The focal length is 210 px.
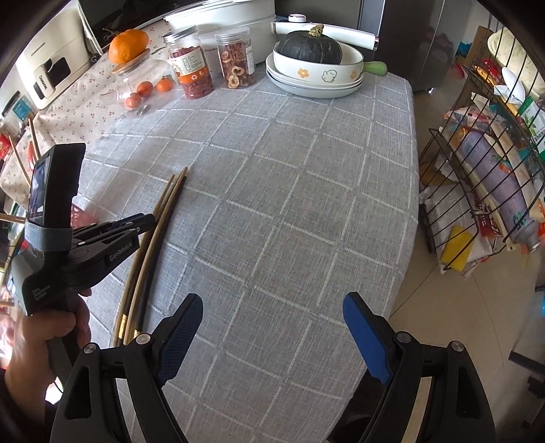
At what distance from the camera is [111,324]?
19.3 cm

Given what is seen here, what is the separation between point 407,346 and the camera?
2.53 inches

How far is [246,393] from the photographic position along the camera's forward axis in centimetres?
16.7

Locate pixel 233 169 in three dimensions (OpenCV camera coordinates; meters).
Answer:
(-0.050, -0.087, 0.247)

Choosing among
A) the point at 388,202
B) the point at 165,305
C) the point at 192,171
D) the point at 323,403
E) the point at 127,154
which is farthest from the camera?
the point at 127,154

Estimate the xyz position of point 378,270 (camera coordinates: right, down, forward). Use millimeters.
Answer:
(109, 32, 199)

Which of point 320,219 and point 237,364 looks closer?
point 237,364

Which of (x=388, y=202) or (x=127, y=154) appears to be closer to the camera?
(x=388, y=202)

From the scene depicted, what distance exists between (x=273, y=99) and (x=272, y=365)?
368 mm

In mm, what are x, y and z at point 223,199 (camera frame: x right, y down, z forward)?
(-58, -47, 235)

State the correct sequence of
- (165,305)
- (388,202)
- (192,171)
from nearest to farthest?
(165,305), (388,202), (192,171)

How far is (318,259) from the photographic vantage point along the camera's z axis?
0.207m

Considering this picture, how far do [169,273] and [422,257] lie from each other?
56.4 centimetres

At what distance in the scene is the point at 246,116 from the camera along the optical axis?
0.910 feet

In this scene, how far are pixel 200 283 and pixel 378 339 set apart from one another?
17.9 centimetres

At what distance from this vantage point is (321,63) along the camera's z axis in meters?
0.214

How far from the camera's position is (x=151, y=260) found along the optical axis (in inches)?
8.44

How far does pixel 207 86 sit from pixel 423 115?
88.9 cm

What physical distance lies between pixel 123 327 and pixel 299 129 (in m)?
0.344

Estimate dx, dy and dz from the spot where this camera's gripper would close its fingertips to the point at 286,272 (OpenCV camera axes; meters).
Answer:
(0.011, -0.004, 0.076)

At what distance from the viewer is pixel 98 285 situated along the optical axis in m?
0.209

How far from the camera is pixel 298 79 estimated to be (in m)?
0.247

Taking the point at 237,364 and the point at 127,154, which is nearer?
the point at 237,364

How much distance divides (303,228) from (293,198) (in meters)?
0.038

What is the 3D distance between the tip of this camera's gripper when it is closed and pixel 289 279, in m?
0.075

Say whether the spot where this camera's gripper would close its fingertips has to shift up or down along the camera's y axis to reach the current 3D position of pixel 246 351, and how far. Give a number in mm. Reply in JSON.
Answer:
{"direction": "down", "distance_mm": 72}

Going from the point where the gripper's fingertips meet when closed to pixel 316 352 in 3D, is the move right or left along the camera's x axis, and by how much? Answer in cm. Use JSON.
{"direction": "right", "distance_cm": 4.0}
